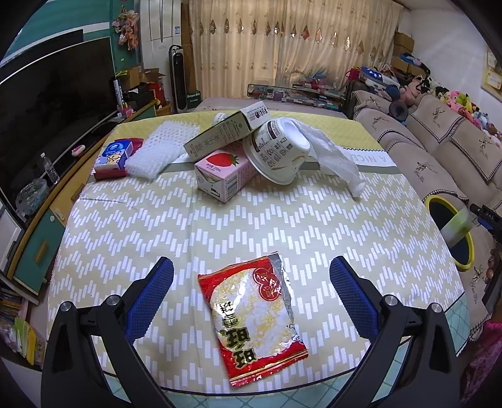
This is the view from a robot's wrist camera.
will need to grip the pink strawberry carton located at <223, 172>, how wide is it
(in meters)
around 0.077 m
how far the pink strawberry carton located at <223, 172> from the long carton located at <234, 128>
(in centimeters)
around 5.9 cm
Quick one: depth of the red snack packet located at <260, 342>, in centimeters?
around 13.4 cm
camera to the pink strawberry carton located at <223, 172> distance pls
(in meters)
around 0.222 m
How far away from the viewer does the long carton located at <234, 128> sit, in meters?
around 0.227 m
